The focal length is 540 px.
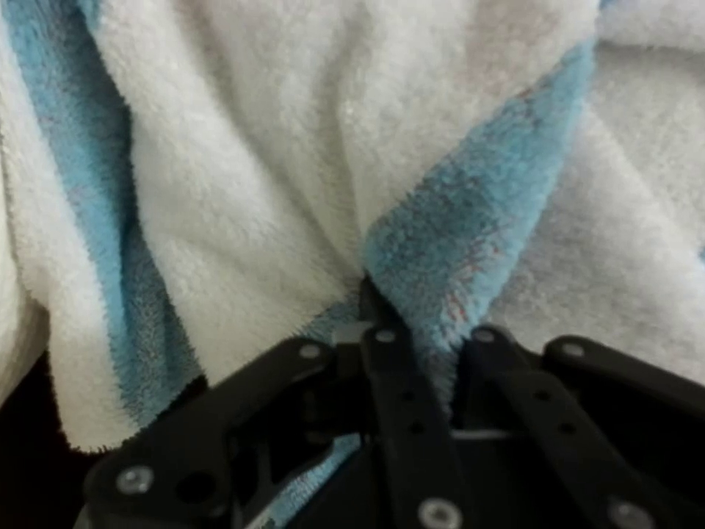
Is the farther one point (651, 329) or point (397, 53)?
point (651, 329)

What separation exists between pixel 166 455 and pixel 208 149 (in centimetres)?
8.1

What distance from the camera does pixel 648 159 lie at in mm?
166

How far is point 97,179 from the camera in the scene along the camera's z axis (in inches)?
6.22

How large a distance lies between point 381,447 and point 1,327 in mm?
133

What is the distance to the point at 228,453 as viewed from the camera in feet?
0.297

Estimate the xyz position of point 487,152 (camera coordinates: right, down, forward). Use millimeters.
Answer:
(31, -26, 126)

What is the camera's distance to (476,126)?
4.98 inches

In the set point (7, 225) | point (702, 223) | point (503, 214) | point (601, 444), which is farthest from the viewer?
point (702, 223)

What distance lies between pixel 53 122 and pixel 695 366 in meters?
0.201

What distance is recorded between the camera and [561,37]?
0.404 feet

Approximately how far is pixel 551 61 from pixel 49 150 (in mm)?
133

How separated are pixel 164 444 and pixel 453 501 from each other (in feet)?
0.159

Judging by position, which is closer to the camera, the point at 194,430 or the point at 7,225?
the point at 194,430

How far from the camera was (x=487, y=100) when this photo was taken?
0.416ft

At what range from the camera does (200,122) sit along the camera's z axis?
0.454 ft

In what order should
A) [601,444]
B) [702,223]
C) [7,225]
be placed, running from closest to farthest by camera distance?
[601,444]
[7,225]
[702,223]

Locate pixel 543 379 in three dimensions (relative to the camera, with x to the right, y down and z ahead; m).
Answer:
(0.037, 0.022, 0.107)

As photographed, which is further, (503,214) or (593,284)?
(593,284)

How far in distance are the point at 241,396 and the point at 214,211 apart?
5.8 cm

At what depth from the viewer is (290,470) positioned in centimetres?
11.7

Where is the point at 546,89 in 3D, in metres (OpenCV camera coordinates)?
(0.043, -0.039, 0.125)

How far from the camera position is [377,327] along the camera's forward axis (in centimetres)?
13.5
